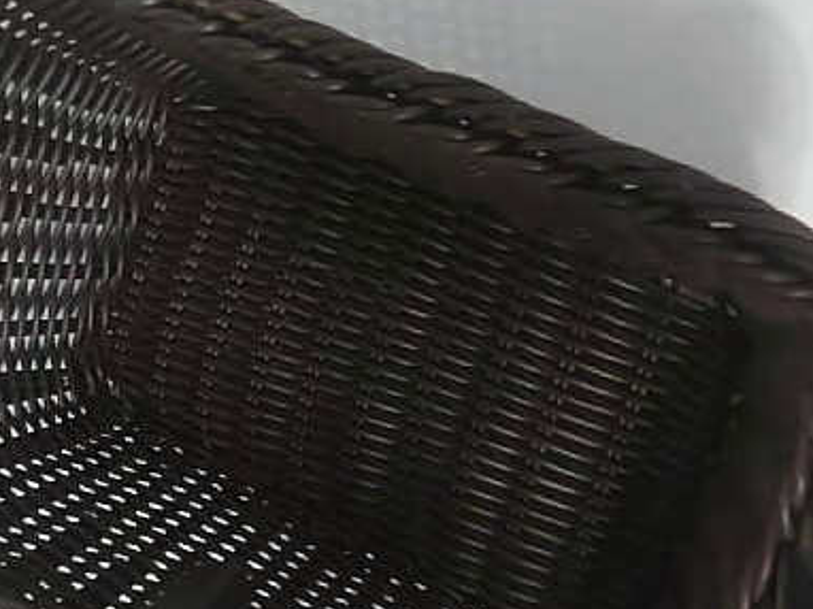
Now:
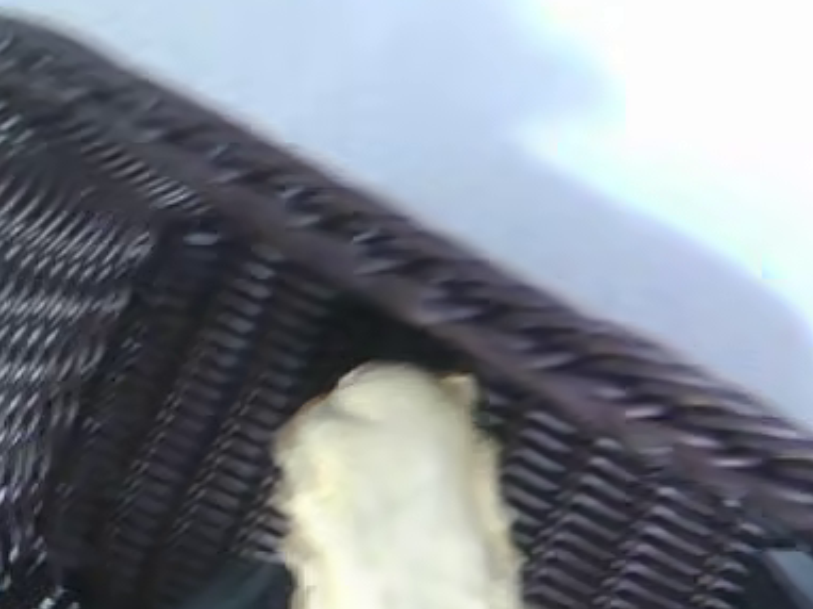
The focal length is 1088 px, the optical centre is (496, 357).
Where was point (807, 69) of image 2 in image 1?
out of view
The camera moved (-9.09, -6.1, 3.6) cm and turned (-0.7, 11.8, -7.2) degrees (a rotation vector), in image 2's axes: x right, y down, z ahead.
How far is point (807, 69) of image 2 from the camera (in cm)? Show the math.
Match in image 1: out of view, so can't triangulate
Depth ~ 29.9 cm
